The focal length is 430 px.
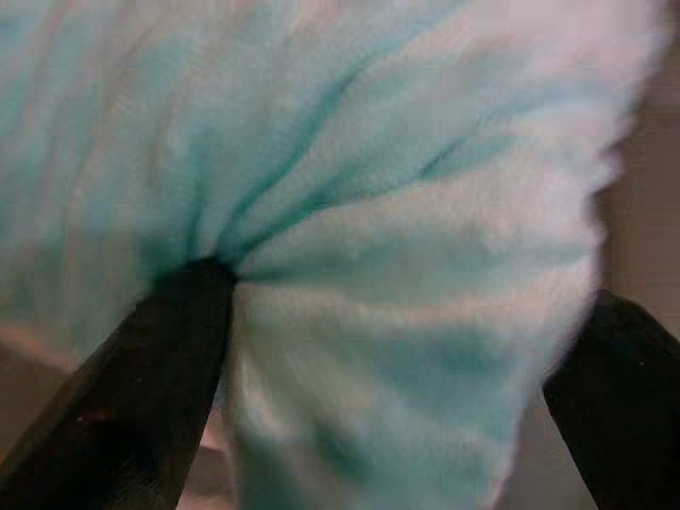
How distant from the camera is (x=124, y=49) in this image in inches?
3.42

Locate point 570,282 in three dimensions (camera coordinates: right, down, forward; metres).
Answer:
(0.037, 0.005, 0.070)

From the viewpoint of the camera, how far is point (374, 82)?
0.246ft

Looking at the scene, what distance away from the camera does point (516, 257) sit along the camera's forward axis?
0.216 ft

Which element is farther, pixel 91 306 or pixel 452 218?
pixel 91 306

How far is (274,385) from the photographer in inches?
3.12

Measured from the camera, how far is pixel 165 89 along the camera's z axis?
82 mm

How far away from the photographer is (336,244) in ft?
0.236

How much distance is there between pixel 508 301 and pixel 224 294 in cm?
5.4

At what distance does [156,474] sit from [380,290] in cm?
4.4

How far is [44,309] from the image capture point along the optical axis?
0.348ft

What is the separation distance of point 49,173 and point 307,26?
0.068 metres

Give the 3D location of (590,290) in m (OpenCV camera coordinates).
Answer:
(0.042, 0.007, 0.074)

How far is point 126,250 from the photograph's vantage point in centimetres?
9.0

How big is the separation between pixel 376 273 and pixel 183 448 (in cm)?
4.4

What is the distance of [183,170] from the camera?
0.274 feet

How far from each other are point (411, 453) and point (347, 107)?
2.28 inches

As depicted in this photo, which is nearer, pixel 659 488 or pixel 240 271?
pixel 659 488

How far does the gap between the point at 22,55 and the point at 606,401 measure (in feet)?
0.462

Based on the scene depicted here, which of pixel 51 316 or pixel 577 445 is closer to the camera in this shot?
pixel 577 445

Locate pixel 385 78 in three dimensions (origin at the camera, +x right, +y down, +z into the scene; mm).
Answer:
(8, -30, 75)
